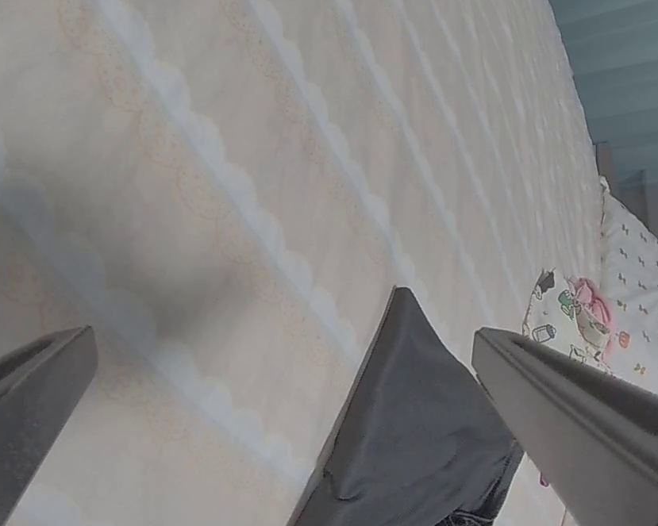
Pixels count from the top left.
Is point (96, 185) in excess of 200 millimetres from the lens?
no
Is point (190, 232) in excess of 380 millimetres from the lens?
no
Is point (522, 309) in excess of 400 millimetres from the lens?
yes
